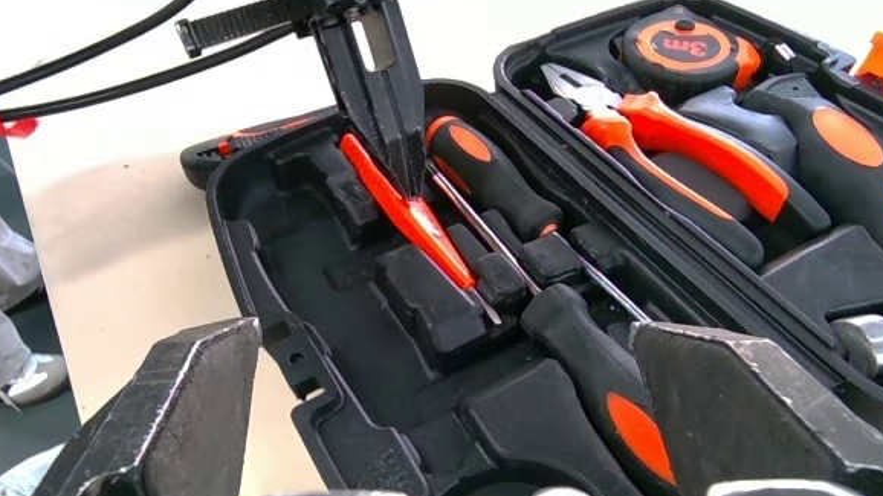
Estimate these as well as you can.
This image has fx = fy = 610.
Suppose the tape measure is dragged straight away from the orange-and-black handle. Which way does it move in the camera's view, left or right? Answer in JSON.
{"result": "right"}
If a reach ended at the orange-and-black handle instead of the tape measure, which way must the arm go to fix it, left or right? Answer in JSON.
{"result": "right"}
